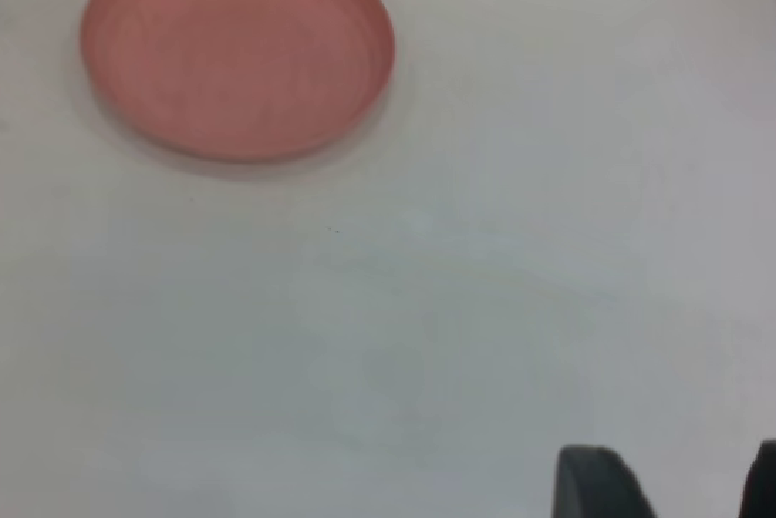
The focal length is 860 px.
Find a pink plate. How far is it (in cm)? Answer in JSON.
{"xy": [238, 50], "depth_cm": 57.8}
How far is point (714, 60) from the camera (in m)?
0.62
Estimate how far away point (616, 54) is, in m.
0.61
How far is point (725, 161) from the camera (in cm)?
57.1
